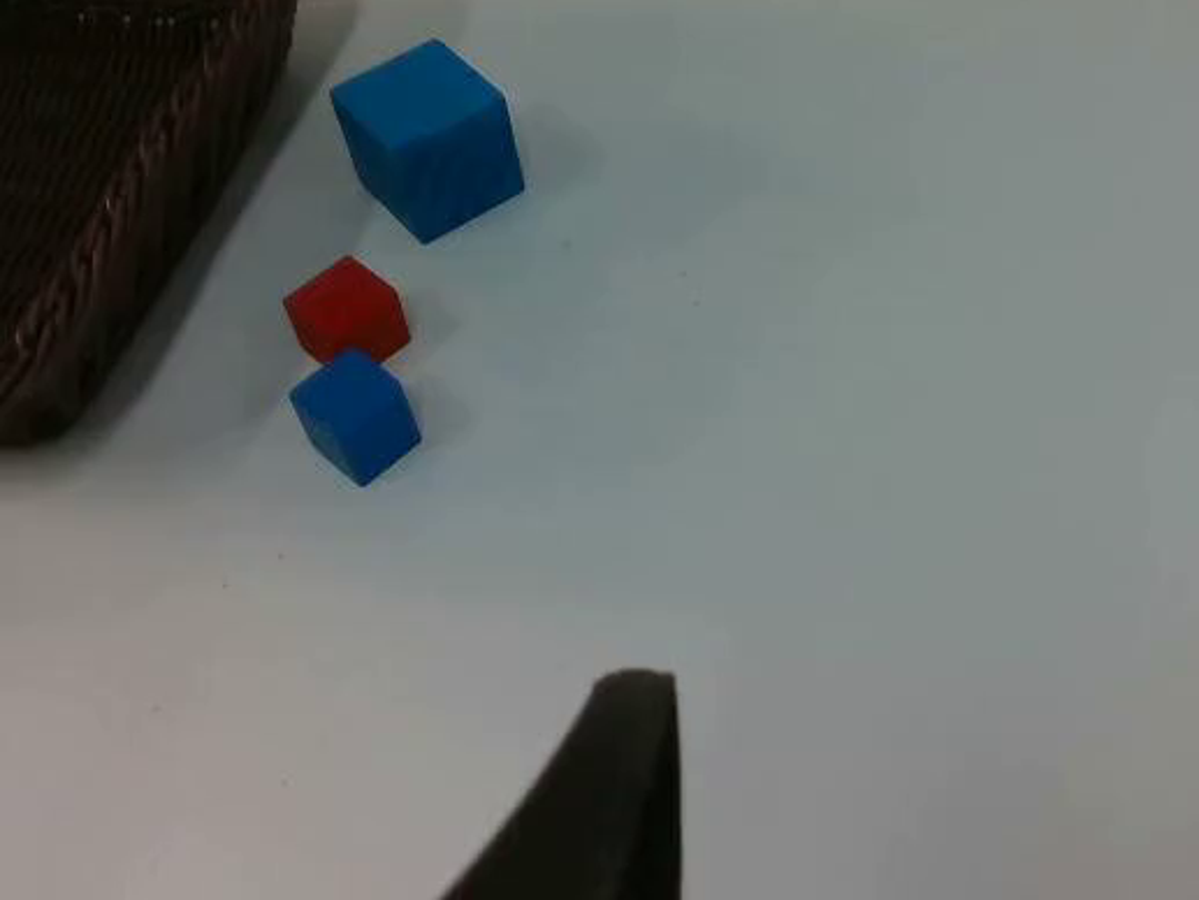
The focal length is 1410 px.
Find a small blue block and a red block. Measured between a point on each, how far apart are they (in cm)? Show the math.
Small blue block: at (355, 416), depth ≈ 47.3 cm
Red block: at (346, 311), depth ≈ 50.8 cm
Gap across the image ≈ 3.9 cm
Depth gap = 50.8 − 47.3 = 3.5 cm
Total distance = √(gap across the image² + depth gap²) = √(3.9² + 3.5²) = 5.2 cm
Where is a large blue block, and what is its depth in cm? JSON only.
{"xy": [427, 138], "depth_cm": 53.0}
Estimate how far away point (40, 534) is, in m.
0.480
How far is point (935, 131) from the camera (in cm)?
59.9
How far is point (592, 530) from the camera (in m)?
0.471
